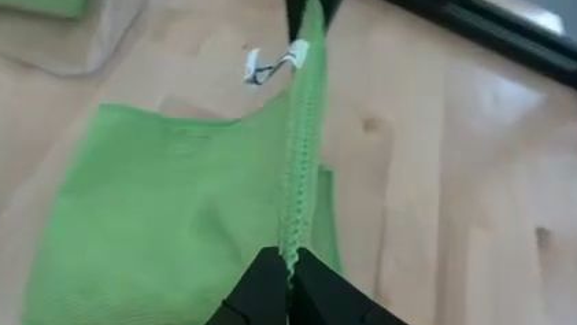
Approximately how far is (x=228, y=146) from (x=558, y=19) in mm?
567

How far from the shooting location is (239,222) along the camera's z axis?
275 millimetres

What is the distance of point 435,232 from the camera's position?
0.357 m

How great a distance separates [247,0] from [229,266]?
29.9 cm

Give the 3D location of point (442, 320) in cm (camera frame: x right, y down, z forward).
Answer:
(10.5, 10.9, 31.0)

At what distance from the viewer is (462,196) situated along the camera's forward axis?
0.394 m

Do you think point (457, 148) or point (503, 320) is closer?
point (503, 320)

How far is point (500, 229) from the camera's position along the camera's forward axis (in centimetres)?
38.6

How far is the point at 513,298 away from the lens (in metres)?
0.345

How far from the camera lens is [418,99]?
0.456 metres

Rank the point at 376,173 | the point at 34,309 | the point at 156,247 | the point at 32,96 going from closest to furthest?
1. the point at 34,309
2. the point at 156,247
3. the point at 32,96
4. the point at 376,173

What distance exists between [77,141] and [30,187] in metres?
0.045

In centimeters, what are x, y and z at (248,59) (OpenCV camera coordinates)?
(-3.6, -9.1, 39.9)

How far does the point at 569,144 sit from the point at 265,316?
0.530 m

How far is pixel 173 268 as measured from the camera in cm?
24.9

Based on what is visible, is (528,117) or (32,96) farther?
(528,117)

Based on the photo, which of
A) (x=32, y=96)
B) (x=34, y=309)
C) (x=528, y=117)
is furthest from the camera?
(x=528, y=117)

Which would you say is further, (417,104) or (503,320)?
(417,104)

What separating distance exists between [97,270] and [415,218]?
0.790ft

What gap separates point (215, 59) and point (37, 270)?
0.230 metres

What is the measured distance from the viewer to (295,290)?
3.37 inches

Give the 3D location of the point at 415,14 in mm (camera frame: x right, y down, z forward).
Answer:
(149, -174, 554)

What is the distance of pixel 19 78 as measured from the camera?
0.304 metres
